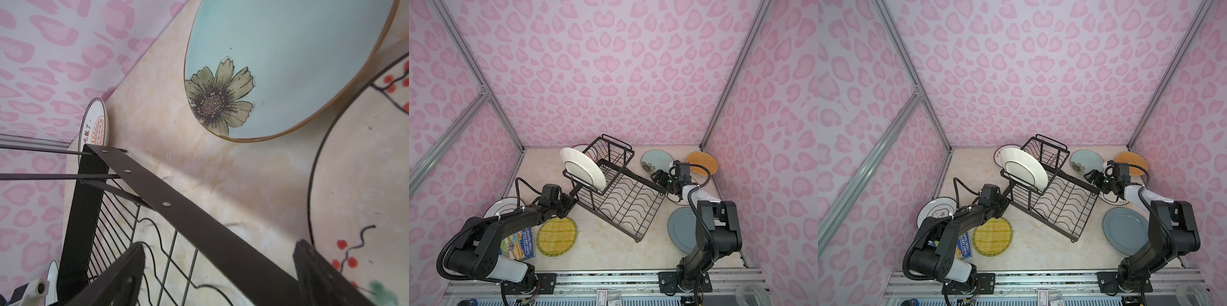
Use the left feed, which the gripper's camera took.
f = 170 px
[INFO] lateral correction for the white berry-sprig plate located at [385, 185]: 10.8 centimeters to the right.
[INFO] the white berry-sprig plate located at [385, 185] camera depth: 10.8 centimeters.
